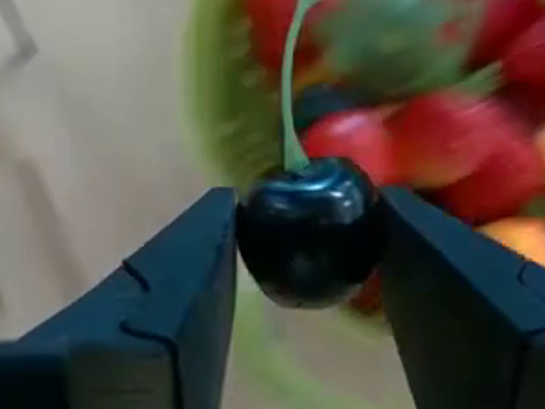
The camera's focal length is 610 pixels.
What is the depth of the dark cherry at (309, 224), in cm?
9.9
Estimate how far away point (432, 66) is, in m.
0.15
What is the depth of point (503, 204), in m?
0.15
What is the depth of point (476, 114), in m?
0.15
